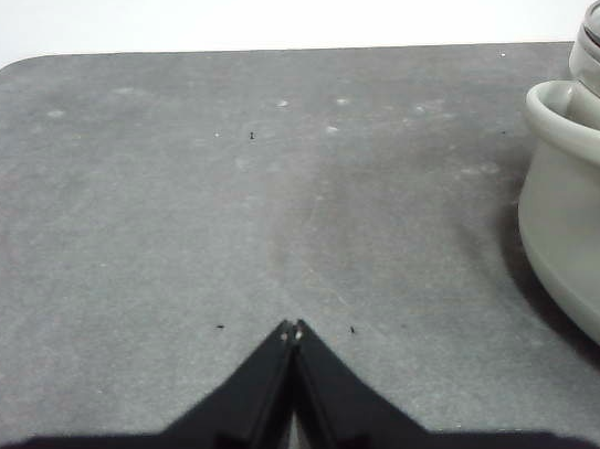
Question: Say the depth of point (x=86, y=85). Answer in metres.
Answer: Close to 0.608 m.

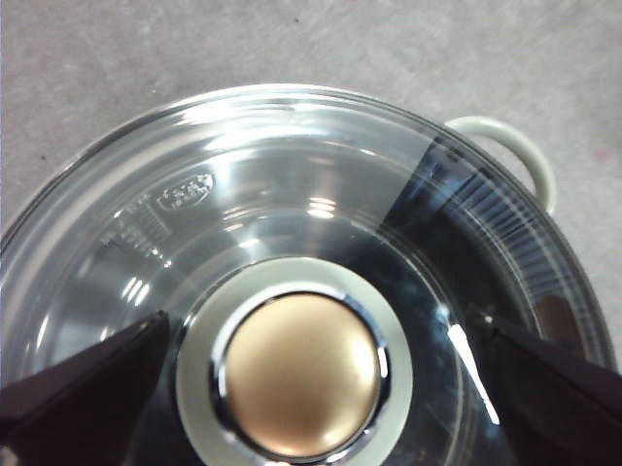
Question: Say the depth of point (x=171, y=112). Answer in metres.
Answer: Close to 0.191 m.

